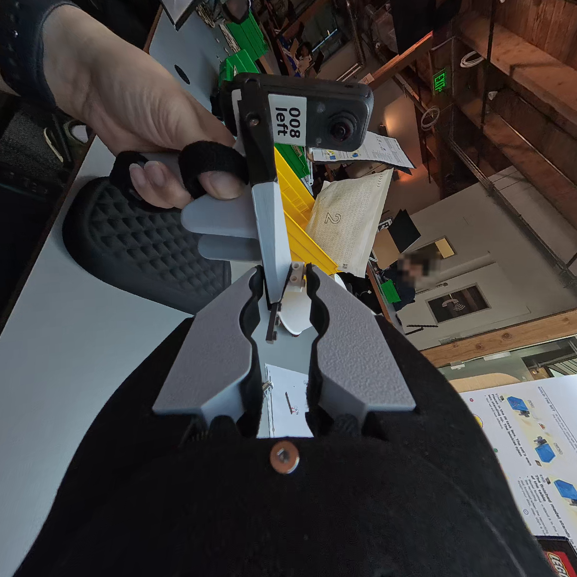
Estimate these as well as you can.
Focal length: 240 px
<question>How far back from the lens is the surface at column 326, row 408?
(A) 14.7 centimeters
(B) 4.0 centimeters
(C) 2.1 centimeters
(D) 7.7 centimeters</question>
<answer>D</answer>
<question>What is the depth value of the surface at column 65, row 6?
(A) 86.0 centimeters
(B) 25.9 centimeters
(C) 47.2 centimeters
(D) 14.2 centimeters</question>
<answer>D</answer>
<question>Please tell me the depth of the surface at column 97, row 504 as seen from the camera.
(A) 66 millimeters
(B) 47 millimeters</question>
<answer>B</answer>
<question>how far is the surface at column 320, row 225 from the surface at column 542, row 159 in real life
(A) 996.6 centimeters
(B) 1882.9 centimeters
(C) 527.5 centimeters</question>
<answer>C</answer>
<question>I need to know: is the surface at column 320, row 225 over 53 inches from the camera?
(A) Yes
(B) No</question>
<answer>B</answer>
